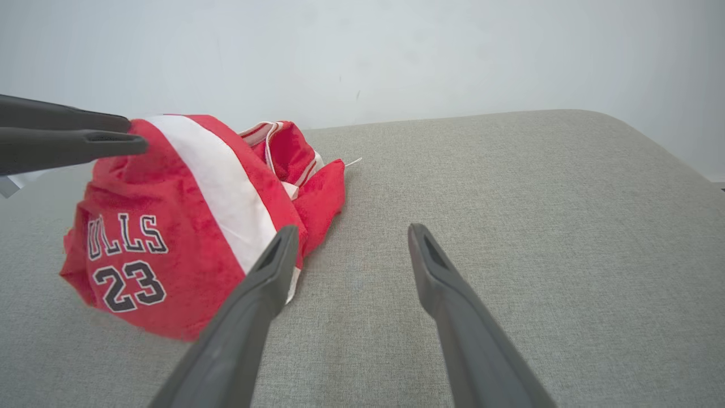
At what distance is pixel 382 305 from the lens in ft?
0.694

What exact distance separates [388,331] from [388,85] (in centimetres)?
49.1

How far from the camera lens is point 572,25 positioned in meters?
0.473

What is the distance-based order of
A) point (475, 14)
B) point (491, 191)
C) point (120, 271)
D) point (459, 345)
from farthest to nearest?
1. point (475, 14)
2. point (491, 191)
3. point (120, 271)
4. point (459, 345)

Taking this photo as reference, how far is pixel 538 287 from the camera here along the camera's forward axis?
0.211 meters

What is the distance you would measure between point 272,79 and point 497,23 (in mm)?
434

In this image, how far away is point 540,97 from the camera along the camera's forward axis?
1.832 ft

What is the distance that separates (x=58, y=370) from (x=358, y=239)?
262mm

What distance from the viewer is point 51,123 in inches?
5.55

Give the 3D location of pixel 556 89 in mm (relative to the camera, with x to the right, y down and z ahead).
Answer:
(395, -228, 547)

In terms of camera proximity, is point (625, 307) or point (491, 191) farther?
point (491, 191)

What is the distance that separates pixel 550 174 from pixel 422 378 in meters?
0.254

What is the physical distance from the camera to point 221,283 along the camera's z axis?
180 millimetres

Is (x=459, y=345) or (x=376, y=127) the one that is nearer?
(x=459, y=345)

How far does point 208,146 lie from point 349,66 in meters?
0.432

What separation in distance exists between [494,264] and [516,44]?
0.471m

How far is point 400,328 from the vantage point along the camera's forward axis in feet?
0.657

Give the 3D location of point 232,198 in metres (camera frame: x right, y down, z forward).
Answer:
(-0.084, -0.003, 0.183)

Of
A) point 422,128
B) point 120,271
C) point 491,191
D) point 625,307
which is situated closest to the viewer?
point 120,271

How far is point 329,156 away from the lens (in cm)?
36.7

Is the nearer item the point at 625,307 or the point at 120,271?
the point at 120,271

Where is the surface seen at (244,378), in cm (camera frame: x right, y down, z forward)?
(-2.7, 4.1, 6.3)

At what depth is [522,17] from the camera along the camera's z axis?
1.547 ft
